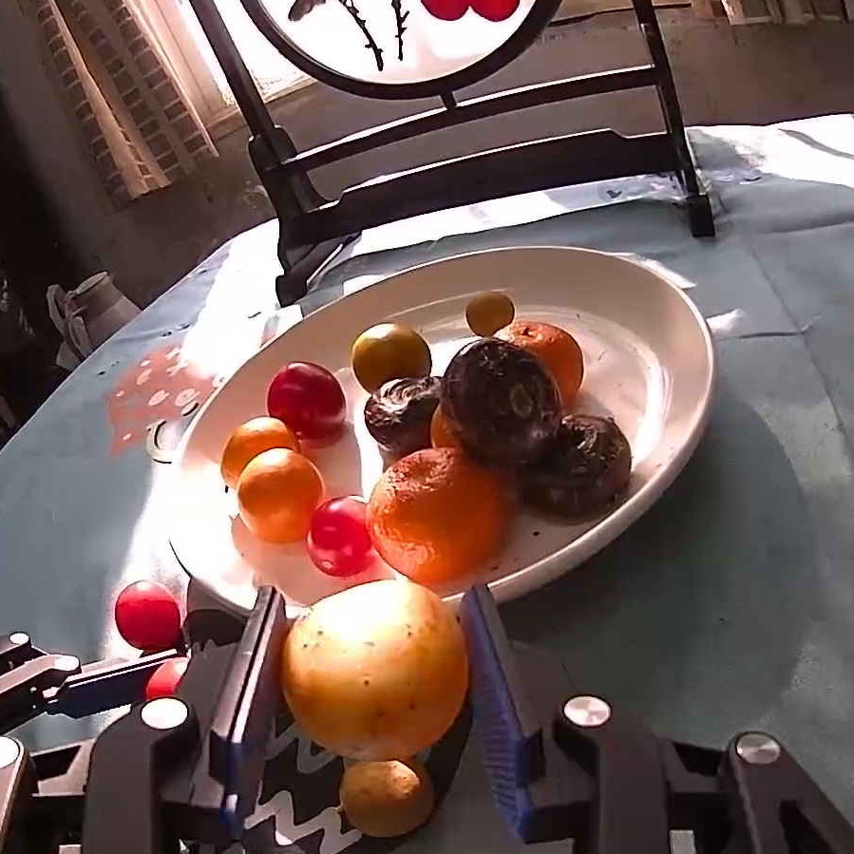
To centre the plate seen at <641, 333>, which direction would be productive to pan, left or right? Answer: right
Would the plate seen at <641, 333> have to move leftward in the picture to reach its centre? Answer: yes
